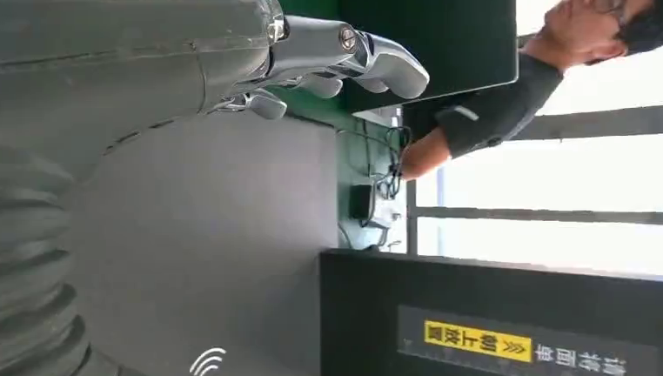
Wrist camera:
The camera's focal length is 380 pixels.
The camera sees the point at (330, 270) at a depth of 37.1 centimeters.
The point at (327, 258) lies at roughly 37.4 centimeters from the camera.
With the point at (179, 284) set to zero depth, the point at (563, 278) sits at 5.4 centimeters.
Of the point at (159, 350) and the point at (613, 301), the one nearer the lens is the point at (159, 350).
